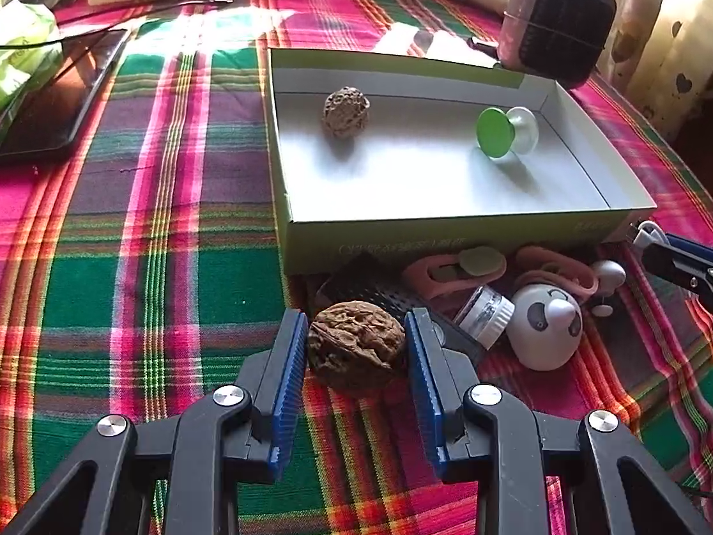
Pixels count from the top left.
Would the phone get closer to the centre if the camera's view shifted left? yes
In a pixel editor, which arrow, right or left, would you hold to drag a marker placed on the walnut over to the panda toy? right
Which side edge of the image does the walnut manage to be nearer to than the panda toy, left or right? left
